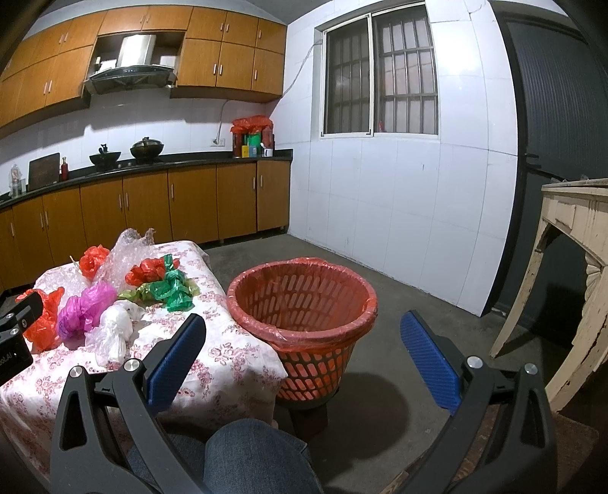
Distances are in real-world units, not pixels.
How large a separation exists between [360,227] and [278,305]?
1280 millimetres

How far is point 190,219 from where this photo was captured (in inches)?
69.01

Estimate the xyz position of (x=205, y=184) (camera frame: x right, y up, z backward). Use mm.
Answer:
(-811, 514, -1751)

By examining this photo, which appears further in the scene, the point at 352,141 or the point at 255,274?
the point at 352,141

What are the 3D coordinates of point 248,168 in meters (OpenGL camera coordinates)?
(-0.491, 0.690, -1.947)

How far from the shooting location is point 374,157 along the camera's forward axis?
1493 mm

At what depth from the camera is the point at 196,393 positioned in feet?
0.721

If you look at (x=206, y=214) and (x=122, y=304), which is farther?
(x=206, y=214)

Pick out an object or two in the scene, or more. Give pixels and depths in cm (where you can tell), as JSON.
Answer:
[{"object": "old table", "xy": [570, 235]}, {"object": "basket", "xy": [304, 304], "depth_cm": 58.4}]

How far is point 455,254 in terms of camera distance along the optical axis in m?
1.169

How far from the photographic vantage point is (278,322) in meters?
0.574

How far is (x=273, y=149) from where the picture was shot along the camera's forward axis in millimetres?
2348

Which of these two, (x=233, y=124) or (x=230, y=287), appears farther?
(x=233, y=124)

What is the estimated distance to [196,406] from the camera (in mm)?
216

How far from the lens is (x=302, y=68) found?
5.856ft

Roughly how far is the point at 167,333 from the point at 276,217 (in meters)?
2.046

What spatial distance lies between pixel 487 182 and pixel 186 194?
2055 mm

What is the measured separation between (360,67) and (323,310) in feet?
6.709
